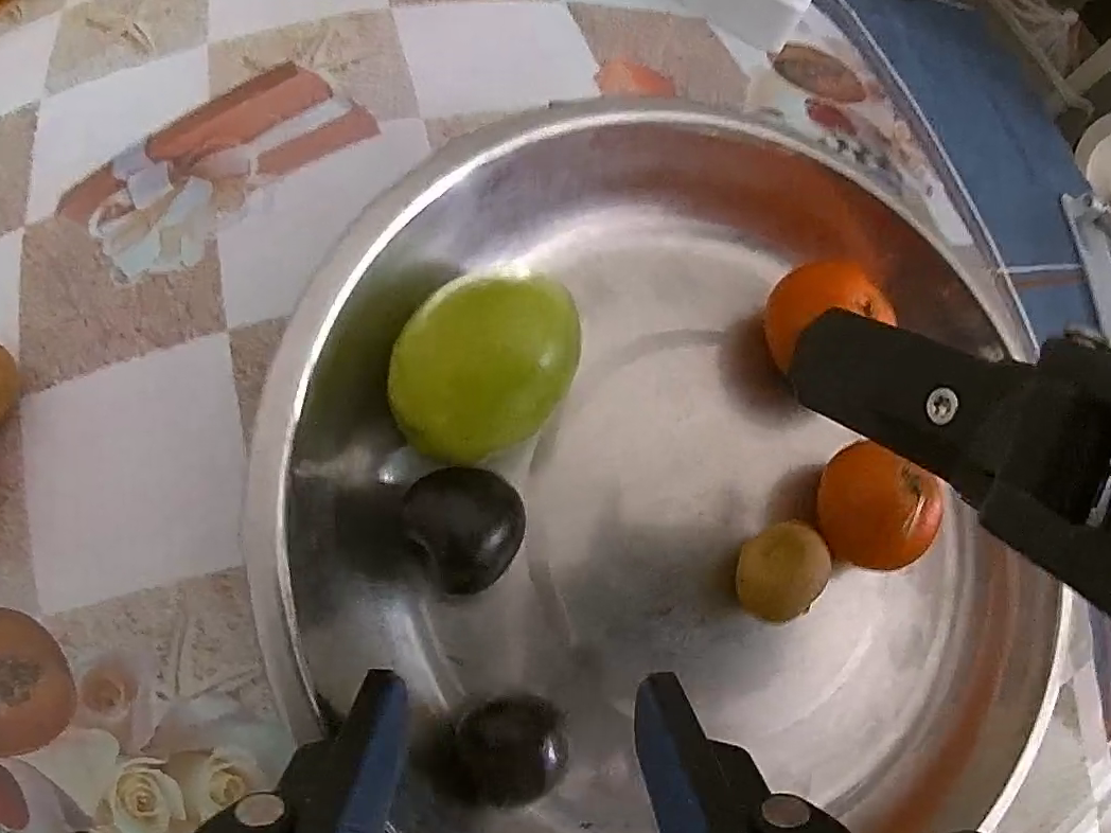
If something struck the steel bowl seen at 980,649 on its left as seen in the photo, would the steel bowl seen at 980,649 move toward the middle or the edge of the frame?
the edge

A scan reads the image's pixels row by row starting from the bottom. Which does it reach first, the dark plum or the green mango?
the dark plum

